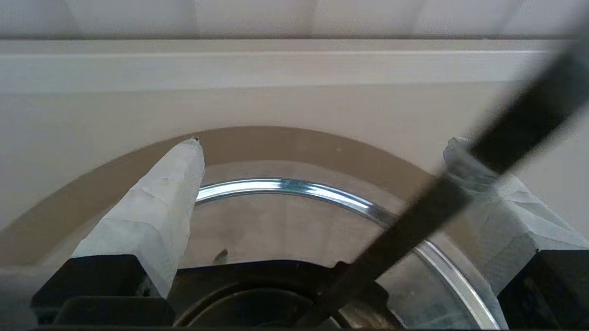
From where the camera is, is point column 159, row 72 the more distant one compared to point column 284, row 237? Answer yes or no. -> Yes
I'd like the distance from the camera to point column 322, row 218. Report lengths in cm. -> 18.1
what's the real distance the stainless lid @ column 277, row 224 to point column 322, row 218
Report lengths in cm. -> 2.6
